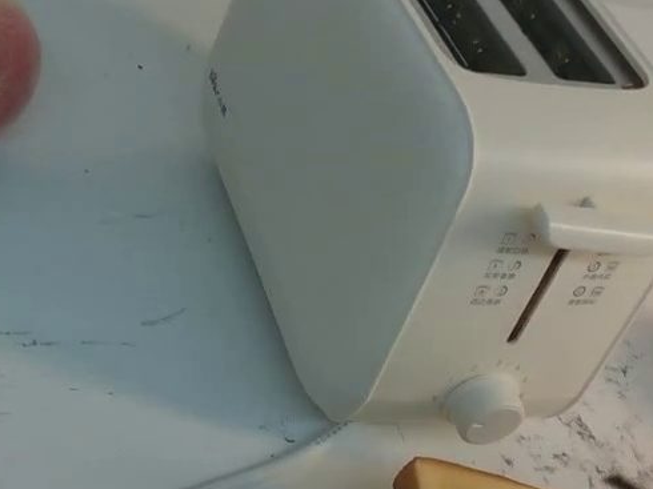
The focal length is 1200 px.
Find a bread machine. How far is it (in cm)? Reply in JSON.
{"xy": [460, 147], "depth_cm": 42.2}
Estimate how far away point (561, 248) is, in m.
0.45
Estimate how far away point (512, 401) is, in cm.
48.8
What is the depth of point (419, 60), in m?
0.45
